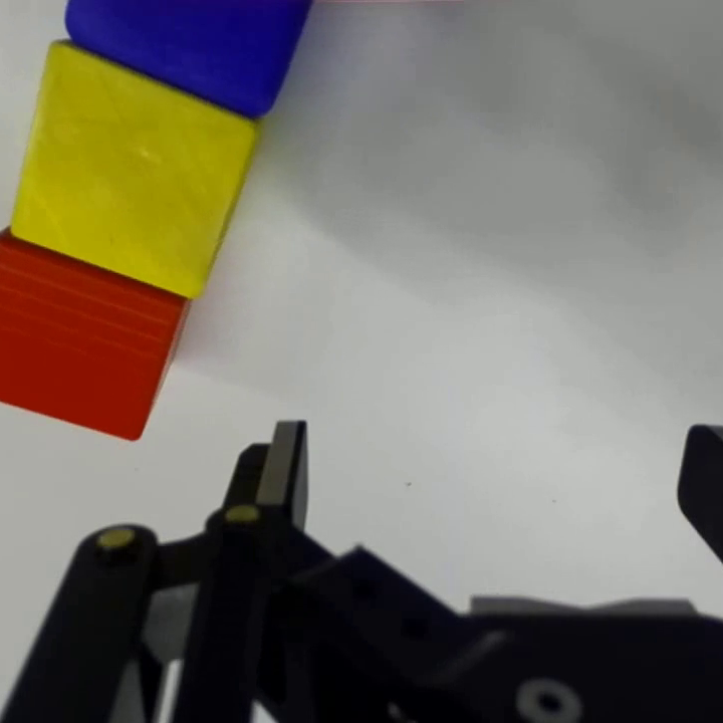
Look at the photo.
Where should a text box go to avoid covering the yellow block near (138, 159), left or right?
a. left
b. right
b. right
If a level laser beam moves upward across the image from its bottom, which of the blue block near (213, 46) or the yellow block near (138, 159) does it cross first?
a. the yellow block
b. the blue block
a. the yellow block
